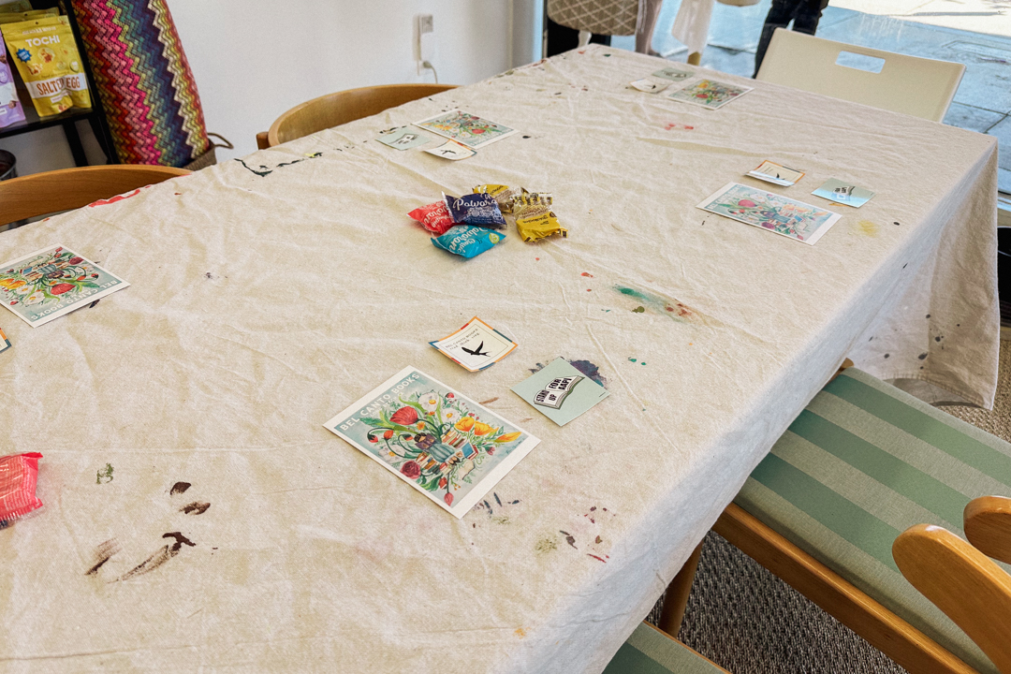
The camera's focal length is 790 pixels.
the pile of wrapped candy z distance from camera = 108.1 centimeters
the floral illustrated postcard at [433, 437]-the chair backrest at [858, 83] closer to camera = The floral illustrated postcard
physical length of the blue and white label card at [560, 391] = 10.3 centimeters
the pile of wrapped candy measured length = 19.4 centimeters
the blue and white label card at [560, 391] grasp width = 7.1 centimeters
